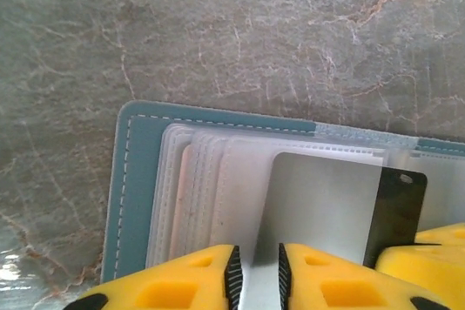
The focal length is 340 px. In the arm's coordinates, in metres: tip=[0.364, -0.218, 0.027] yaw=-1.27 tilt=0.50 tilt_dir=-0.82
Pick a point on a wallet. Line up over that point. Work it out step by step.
Wallet: pixel (203, 178)
Where the gripper would land: (249, 250)
Offset right in the picture ≈ -0.011 m
Offset up in the picture ≈ 0.022 m
Picture right, in the arm's axes = (cos(yaw), sin(yaw)) = (cos(-1.27), sin(-1.27)) = (0.296, -0.955)
Picture up, in the arm's axes = (-sin(yaw), cos(yaw)) = (0.955, 0.296)
Move = offset right × picture right + offset up × picture up = -0.011 × (0.296, -0.955) + 0.022 × (0.955, 0.296) = (0.018, 0.017) m
New position = tip + move = (0.364, -0.218) + (0.018, 0.017) = (0.382, -0.201) m
Length of the move = √(0.018² + 0.017²) = 0.025 m
Lined up to begin with (within 0.02 m)? 0.025 ≥ 0.02, so no
